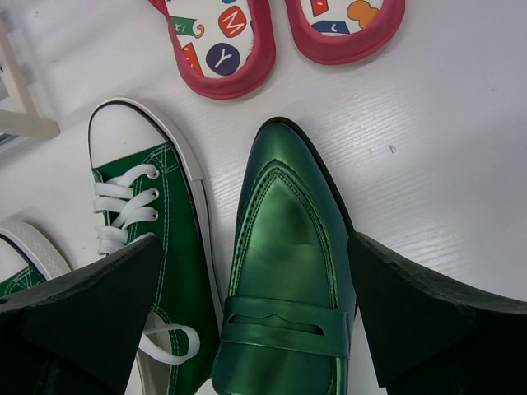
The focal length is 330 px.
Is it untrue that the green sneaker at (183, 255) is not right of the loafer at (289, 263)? no
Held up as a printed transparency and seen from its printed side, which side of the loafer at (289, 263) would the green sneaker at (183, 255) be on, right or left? left
